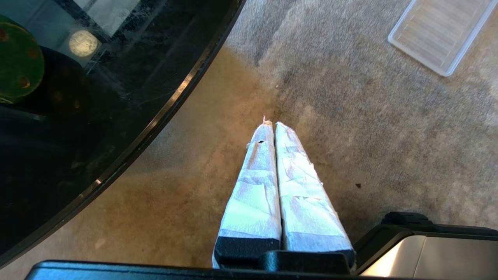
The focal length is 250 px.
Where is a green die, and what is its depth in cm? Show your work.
Location: (17, 62)
Edge pixels: (22, 27), (22, 99)
Span in the image = 99 - 27 = 72 px
Actual span: about 4.8 cm
Distance = focal length * actual span / span in the image = 250 * 4.8 / 72 = 16.7 cm
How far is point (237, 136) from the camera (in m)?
0.64
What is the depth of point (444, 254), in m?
0.36
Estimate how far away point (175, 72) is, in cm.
19.5
